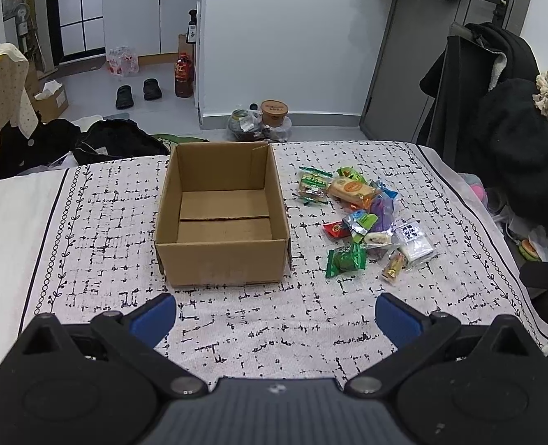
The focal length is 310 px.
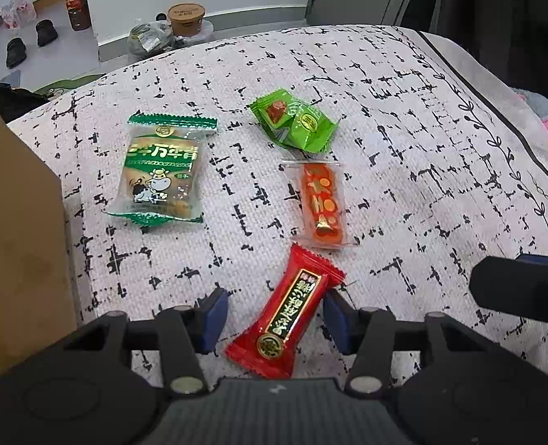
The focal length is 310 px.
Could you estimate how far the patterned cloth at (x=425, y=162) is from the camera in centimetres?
About 19.6 centimetres from the camera.
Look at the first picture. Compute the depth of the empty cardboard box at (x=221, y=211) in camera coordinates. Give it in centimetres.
Close to 49.3 centimetres.
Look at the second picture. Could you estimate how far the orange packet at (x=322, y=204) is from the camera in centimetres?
Approximately 16.7 centimetres.
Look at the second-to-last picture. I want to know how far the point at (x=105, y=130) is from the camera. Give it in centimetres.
The depth is 105.1 centimetres.
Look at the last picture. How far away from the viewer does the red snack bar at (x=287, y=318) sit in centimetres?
Roughly 13.9 centimetres from the viewpoint.
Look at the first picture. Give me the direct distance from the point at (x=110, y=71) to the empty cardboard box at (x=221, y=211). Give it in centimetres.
approx 239.5 centimetres
